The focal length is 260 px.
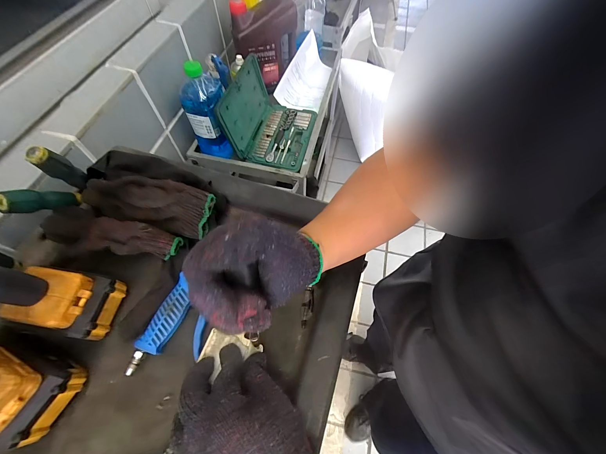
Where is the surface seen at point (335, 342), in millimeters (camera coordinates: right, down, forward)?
(40, 142, 320)

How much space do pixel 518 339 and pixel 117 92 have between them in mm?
795

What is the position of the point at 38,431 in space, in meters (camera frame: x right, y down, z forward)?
(-0.289, 0.223, 0.283)

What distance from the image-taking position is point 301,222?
0.415 m

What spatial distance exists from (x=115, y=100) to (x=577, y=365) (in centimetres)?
81.5

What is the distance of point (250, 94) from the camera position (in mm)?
814

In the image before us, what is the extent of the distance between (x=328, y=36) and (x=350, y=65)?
0.169 metres

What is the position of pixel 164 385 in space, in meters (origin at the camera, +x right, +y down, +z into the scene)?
(-0.173, 0.199, 0.325)

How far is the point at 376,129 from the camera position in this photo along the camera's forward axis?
165.1 centimetres

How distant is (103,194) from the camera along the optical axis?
383 millimetres

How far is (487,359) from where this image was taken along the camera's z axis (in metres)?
0.251

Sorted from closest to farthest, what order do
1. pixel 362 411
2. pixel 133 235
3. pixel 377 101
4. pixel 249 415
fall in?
pixel 249 415
pixel 133 235
pixel 362 411
pixel 377 101

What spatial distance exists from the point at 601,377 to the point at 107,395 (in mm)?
478

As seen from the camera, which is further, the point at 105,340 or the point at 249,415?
the point at 105,340

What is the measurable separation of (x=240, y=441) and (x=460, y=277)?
0.877 ft

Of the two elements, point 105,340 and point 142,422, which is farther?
point 105,340

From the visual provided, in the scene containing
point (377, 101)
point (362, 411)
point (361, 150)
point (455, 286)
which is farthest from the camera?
point (361, 150)

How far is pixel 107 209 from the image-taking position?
0.391 metres

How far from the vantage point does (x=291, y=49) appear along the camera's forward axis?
1.035 m

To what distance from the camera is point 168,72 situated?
0.698m

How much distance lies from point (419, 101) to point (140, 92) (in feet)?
5.585

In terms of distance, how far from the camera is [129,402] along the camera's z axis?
1.045 ft

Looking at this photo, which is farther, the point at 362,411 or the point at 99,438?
the point at 362,411
